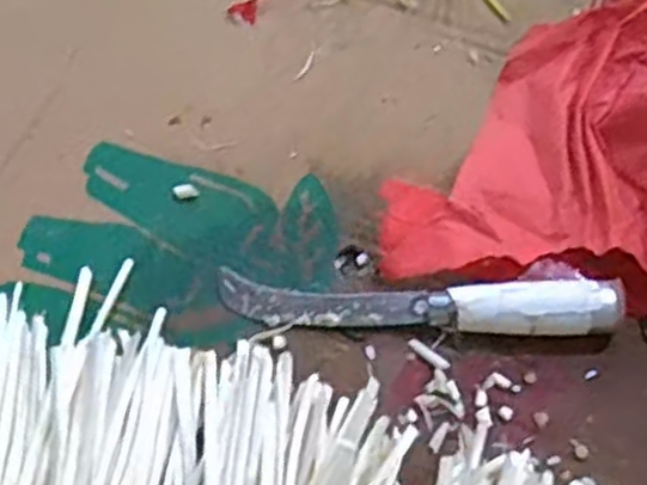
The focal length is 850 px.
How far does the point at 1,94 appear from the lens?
50.7 cm

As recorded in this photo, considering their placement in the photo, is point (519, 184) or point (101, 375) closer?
point (101, 375)

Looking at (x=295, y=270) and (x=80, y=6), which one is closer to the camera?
(x=295, y=270)

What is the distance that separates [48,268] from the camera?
46.2cm

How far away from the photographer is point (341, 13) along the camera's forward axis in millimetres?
526

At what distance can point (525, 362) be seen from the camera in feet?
1.421

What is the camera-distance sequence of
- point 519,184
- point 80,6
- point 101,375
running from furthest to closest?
point 80,6 > point 519,184 > point 101,375

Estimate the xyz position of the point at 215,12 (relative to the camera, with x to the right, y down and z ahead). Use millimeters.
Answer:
(-66, -142, 523)

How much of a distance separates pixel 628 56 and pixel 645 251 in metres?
0.126

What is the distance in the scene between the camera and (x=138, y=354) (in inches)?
16.93

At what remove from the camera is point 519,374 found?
1.410 feet

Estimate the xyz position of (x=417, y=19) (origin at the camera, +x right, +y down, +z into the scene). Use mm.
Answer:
(58, -136, 521)

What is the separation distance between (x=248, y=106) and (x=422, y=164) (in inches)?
4.24

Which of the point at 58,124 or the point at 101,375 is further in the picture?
the point at 58,124

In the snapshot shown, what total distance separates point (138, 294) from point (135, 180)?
69 millimetres

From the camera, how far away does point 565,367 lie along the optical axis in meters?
0.430

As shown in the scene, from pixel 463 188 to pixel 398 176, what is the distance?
0.118 ft

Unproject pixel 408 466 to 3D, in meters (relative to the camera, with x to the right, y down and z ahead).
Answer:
(0.041, 0.108, 0.414)

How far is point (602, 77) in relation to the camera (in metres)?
0.486

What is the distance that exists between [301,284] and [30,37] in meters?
0.234

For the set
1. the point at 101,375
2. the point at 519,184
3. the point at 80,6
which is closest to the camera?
the point at 101,375

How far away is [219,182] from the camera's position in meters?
0.480

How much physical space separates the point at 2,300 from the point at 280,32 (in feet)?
0.741
